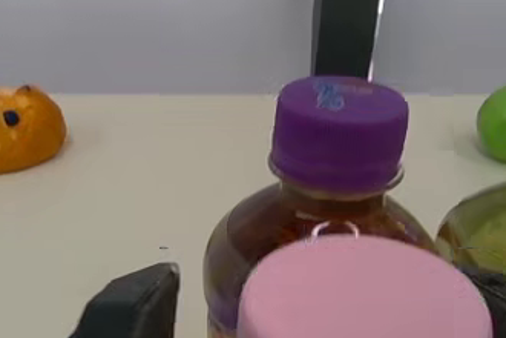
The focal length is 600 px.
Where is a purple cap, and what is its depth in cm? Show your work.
Position in the image: (341, 128)
Endpoints: (275, 125), (403, 142)
Apparent size = √((403 − 275)² + (142 − 125)²) = 129 px
Physical size ≈ 2.6 cm
Depth = focal length × physical size / apparent size = 600 × 2.6 / 129 = 12.1 cm
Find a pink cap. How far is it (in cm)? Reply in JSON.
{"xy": [365, 335], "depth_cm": 6.5}
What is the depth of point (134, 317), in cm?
7.6
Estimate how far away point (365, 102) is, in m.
0.12
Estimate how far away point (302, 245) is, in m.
0.08
